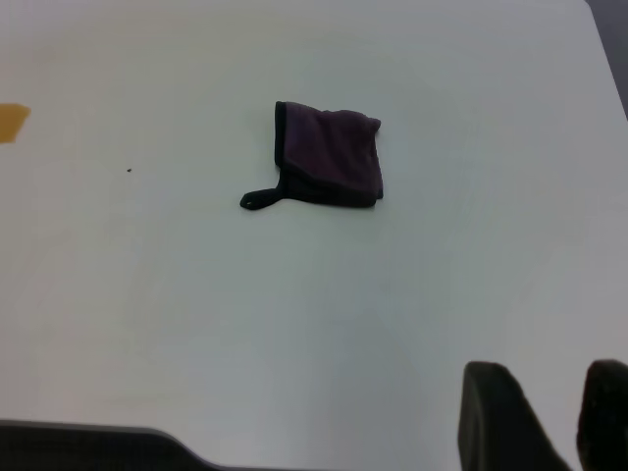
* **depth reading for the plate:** No plate in view.
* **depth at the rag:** 58.6 centimeters.
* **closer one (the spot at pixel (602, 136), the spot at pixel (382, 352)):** The spot at pixel (382, 352).
